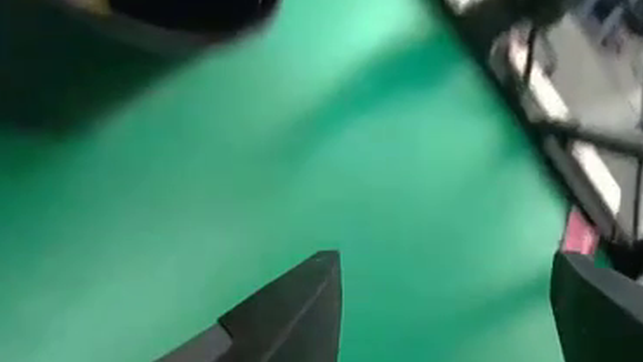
Query: Depth-wise, which is further back, the point at (341, 204) or the point at (124, 207)?
Result: The point at (341, 204)
Query: Distance of the point at (341, 56) from the lens?
Result: Approximately 19 in
Query: In this picture, how far from the camera is the point at (398, 21)?
Result: Approximately 22 in
Query: How far is the point at (398, 21) from the point at (40, 133)?
Result: Approximately 15 in
Query: In this picture, how far from the camera is the point at (40, 133)?
Result: Approximately 11 in
